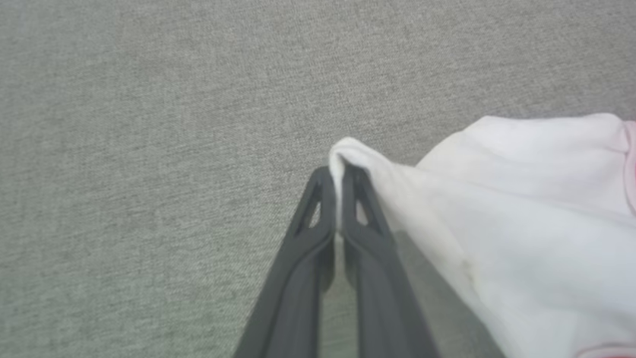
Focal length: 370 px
> What's the distance to the spot at pixel 326,114 from the camera position?
Approx. 16.6 centimetres
> What's the range from the camera to the spot at pixel 380,265?
Approx. 7.3 centimetres
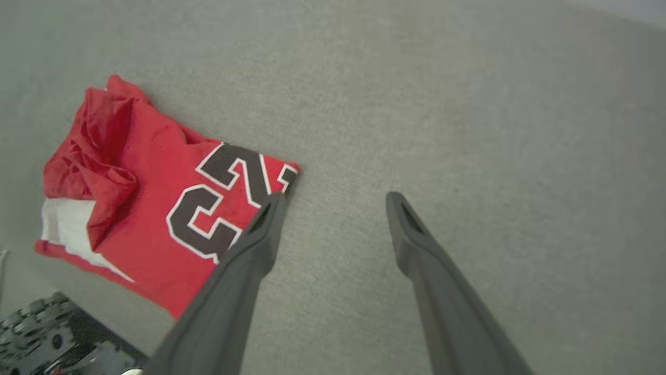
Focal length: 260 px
> What's the distance to the garment seen at 155,203 from the camera position?
Approx. 19.6 centimetres
> What's the range from the camera to the spot at pixel 455,22?
Approx. 26.3 centimetres
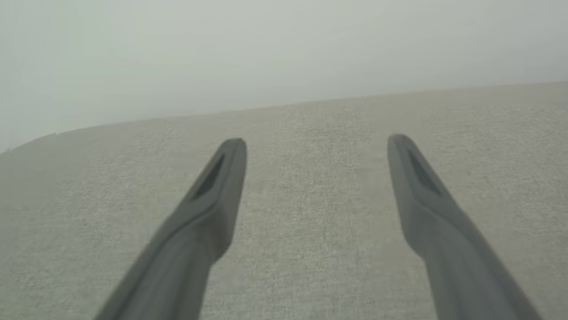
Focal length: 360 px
> What's the distance to the spot at pixel 567,59 from the camera position?
Approx. 54.3 centimetres
> What's the range from the camera to the spot at pixel 207,96?
Approx. 65.0 centimetres
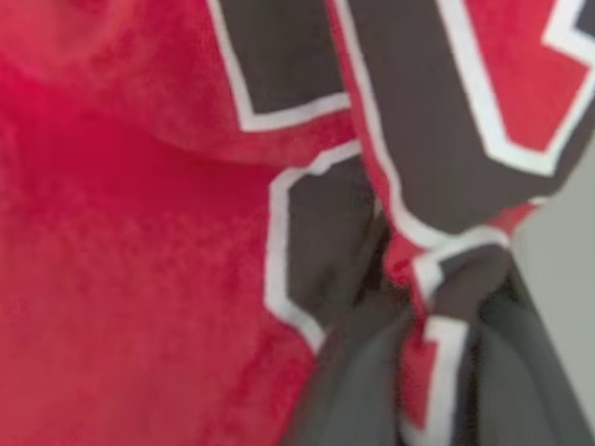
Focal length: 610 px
> What's the distance to the spot at pixel 106,215 from the camera position?
Approx. 13.1 centimetres
> What's the range from the camera to the spot at pixel 122,301?
Approx. 13.3 centimetres
